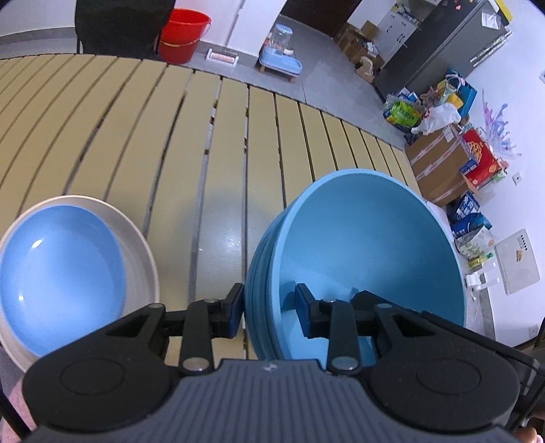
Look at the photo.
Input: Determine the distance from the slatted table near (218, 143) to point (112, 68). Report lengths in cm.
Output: 29 cm.
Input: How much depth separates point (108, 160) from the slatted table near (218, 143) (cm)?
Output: 9 cm.
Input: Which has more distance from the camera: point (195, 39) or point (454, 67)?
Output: Point (454, 67).
